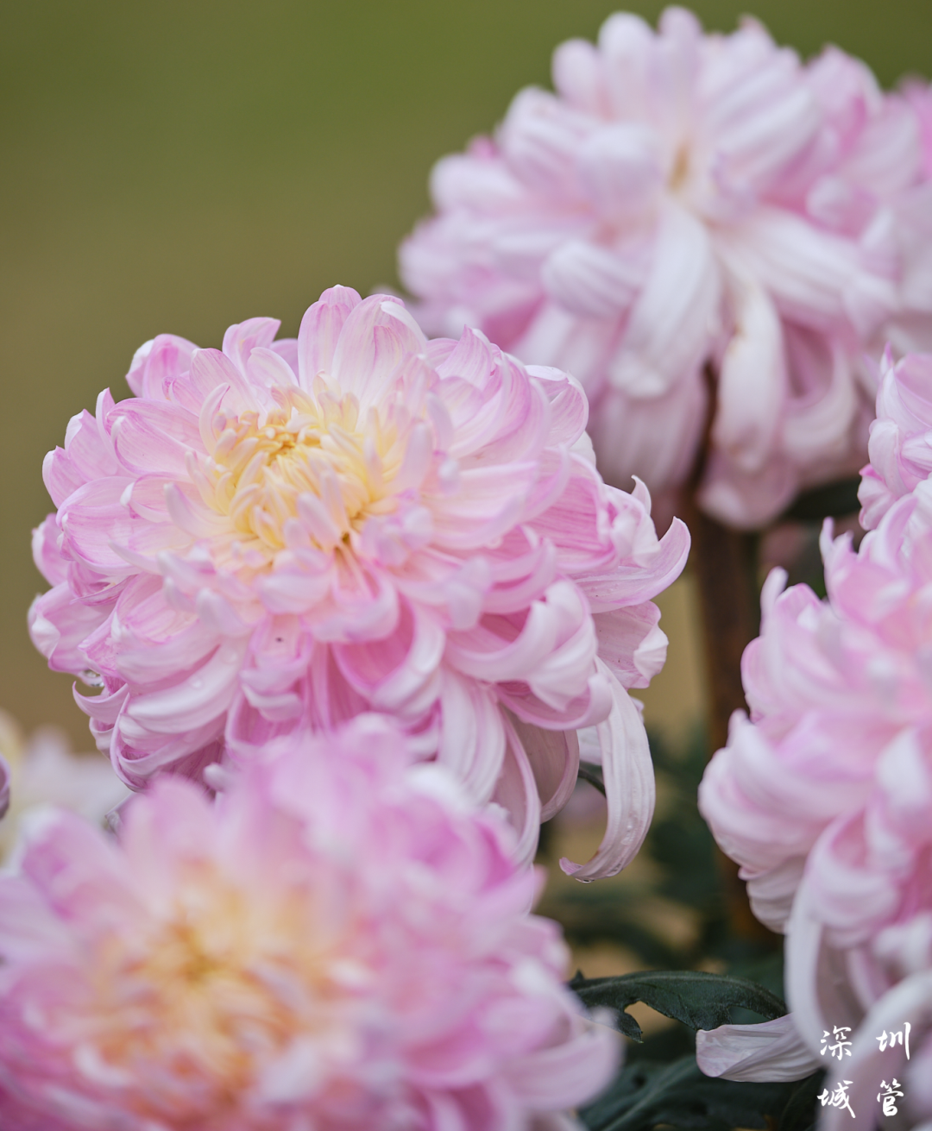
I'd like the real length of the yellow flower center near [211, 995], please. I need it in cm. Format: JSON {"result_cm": 4.0}
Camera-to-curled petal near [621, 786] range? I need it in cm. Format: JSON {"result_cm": 31.1}
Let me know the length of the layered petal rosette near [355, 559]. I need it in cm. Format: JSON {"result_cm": 11.8}
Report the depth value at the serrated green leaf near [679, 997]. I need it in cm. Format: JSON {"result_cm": 32.0}
